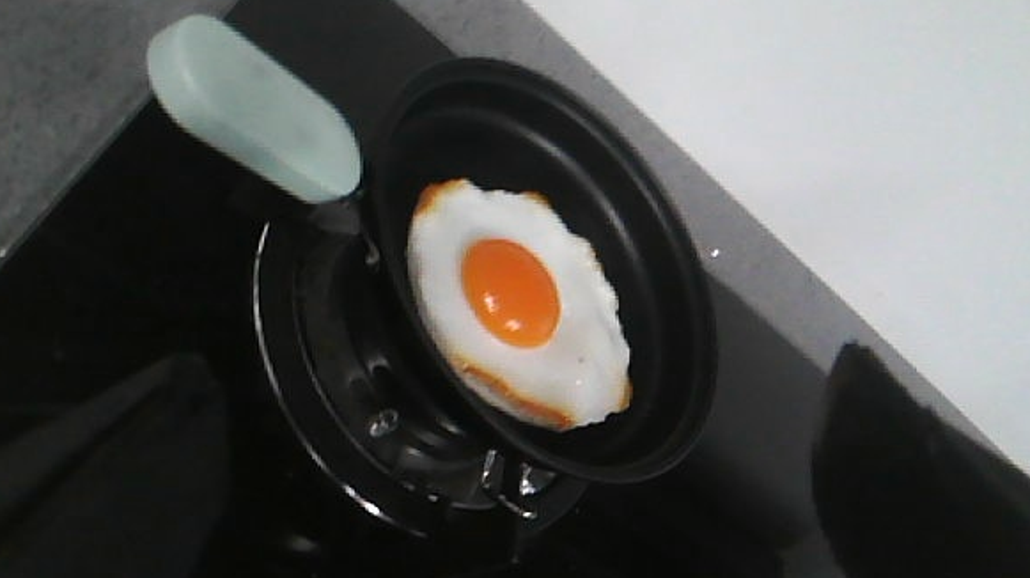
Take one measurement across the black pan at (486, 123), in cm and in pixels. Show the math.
True span ≈ 16.2 cm
Edges: (466, 59), (621, 482)
Span in pixels = √((621 - 466)² + (482 - 59)²) = 451 px
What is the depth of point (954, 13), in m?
0.510
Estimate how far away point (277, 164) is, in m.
0.214
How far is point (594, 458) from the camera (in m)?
0.305
